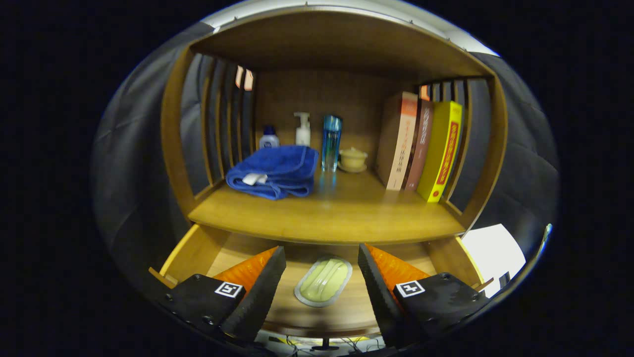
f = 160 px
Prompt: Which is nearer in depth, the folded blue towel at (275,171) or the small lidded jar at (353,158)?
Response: the folded blue towel

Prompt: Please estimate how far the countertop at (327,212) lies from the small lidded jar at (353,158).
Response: 9.2 inches

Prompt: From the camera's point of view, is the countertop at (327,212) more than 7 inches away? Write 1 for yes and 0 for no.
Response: 1

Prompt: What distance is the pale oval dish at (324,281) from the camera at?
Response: 9.4 inches

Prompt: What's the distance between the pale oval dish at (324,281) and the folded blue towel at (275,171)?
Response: 10.2 inches

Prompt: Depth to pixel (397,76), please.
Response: 14.3 inches

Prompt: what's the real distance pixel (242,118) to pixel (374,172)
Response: 18.0 inches

